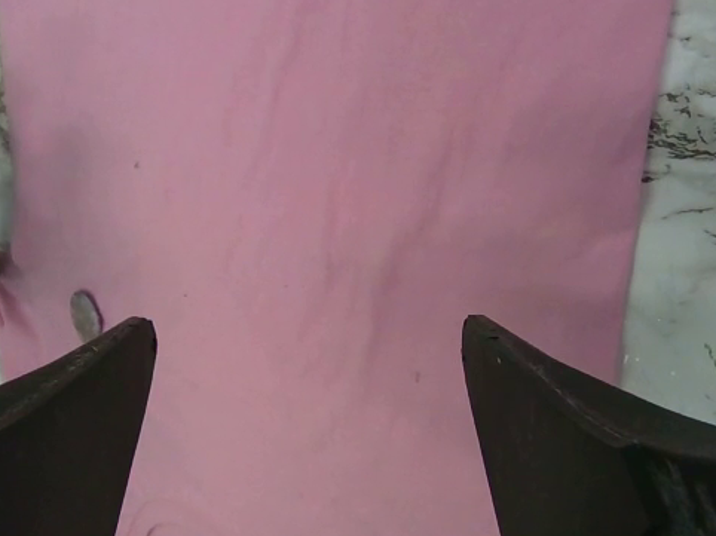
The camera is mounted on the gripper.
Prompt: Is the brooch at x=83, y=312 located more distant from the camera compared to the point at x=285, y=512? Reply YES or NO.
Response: YES

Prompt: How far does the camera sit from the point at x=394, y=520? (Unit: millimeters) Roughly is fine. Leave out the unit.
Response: 280

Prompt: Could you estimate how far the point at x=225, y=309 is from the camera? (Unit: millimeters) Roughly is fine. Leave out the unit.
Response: 329

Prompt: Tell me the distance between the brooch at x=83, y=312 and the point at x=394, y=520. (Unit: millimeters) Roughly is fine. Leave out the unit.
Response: 279

